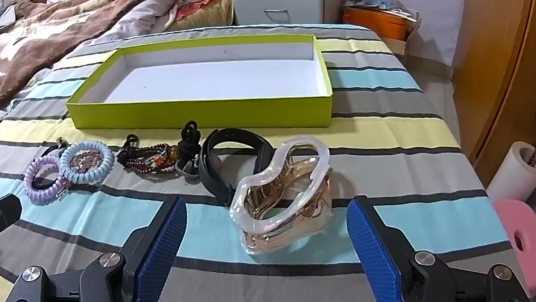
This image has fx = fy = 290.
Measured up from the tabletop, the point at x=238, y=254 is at zero centimetres.
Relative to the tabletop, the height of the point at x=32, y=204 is zero centimetres.
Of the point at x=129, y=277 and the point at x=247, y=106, the point at x=129, y=277 is higher.
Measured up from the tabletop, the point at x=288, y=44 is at two centimetres.
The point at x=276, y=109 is two centimetres above the tabletop.
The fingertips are six centimetres off the tabletop.
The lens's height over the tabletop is seventeen centimetres.
